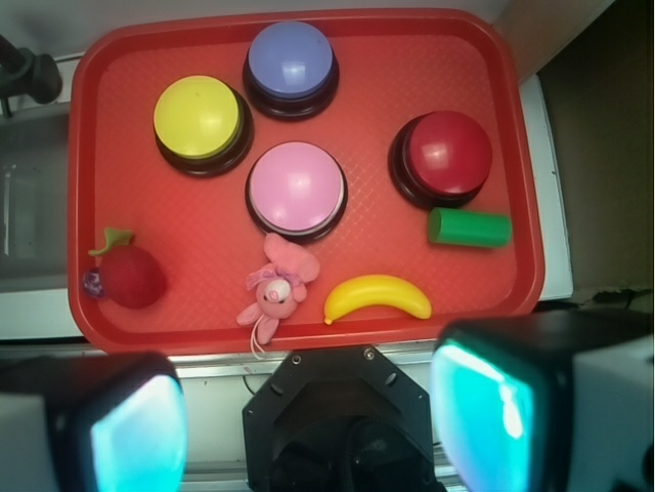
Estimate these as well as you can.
Operator: To swap the green cylinder @ <463, 228> and the banana, which way should someone at the camera slide the green cylinder @ <463, 228>, left or right?
Robot: left
Operator: To line the green cylinder @ <463, 228> up vertically with the banana in the picture, must the green cylinder @ <463, 228> slide to the right?
Robot: no
